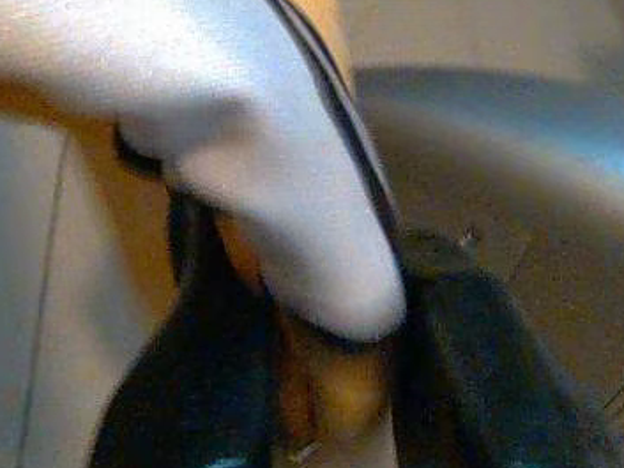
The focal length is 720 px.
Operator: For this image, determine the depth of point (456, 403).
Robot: Approximately 64 mm.
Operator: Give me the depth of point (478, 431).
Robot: Maybe 63 mm.
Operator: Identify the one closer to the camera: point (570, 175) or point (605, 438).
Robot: Point (605, 438) is closer.
